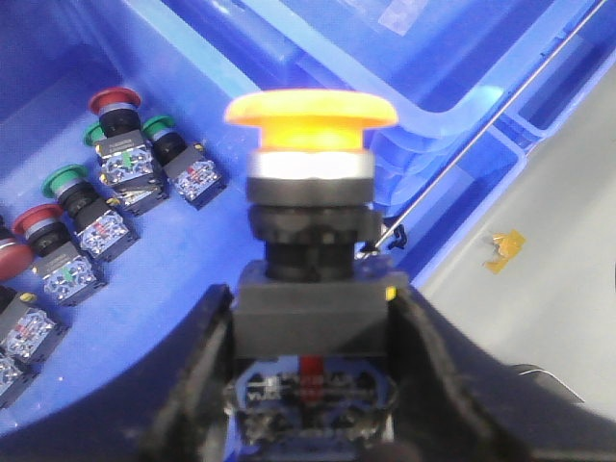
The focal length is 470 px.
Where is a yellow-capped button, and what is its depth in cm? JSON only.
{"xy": [295, 119], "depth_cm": 9.5}
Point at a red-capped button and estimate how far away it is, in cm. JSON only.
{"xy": [112, 95], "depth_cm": 36.4}
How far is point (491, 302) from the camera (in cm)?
118.0
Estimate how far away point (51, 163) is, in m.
0.411
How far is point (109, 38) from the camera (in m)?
0.362
